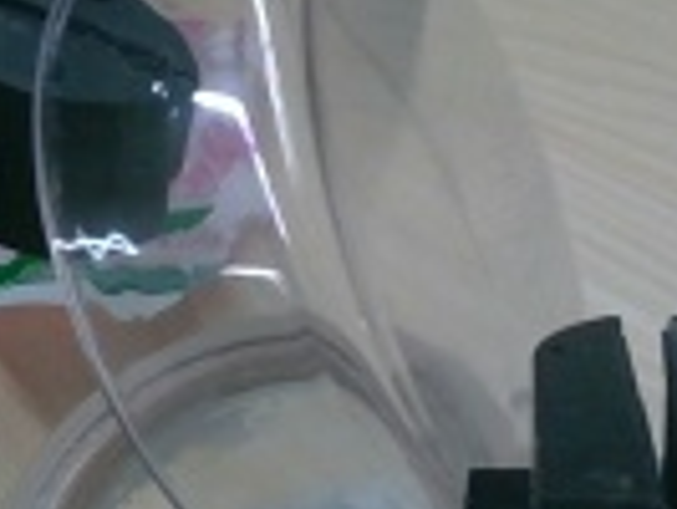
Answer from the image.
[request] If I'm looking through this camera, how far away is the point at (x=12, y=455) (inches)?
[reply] around 12.0 in
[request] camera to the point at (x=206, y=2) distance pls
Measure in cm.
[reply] around 11.5 cm
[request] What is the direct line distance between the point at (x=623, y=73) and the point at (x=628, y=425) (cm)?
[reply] around 28.6 cm
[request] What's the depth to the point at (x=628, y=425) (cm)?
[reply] around 8.7 cm
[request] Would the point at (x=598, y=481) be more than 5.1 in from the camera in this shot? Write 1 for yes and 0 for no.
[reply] 0
